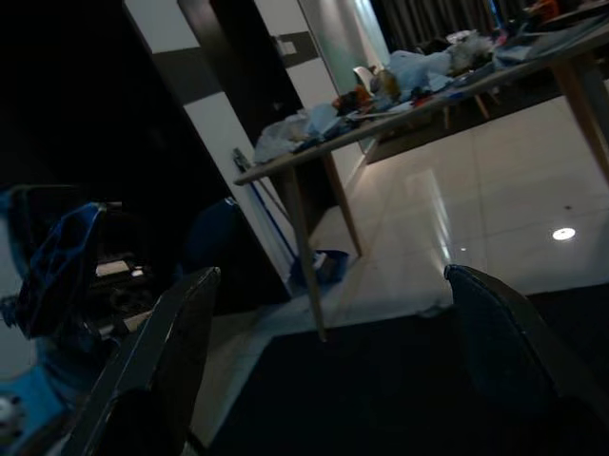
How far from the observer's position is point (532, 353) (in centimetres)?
7.3

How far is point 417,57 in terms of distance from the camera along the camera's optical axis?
3.569ft

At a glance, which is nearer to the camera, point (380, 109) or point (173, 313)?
point (173, 313)

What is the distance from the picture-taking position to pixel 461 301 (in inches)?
4.05

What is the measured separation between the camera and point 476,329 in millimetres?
94

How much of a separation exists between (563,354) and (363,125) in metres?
1.059

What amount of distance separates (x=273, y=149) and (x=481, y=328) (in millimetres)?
1224

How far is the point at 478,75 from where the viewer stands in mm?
920

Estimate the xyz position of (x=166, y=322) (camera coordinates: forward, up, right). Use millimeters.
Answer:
(80, -21, -29)

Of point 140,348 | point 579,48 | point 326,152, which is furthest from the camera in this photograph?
point 326,152

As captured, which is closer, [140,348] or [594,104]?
[140,348]

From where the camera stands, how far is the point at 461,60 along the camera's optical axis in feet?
3.495

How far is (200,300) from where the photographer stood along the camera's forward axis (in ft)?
0.307

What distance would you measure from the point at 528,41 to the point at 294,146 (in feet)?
2.209

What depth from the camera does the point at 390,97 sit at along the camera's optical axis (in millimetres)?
1105

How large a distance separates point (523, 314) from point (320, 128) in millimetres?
1166

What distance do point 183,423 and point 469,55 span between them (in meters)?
1.208

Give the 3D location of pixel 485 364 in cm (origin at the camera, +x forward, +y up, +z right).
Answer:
(9.0, -3.3, 4.2)

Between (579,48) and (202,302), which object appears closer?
(202,302)

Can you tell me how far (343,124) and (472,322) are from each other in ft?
3.537

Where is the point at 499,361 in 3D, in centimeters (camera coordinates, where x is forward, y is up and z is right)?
(8.4, -3.0, 4.3)

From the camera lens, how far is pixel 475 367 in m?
0.094

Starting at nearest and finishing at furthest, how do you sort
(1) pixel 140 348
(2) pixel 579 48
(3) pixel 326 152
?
1. (1) pixel 140 348
2. (2) pixel 579 48
3. (3) pixel 326 152
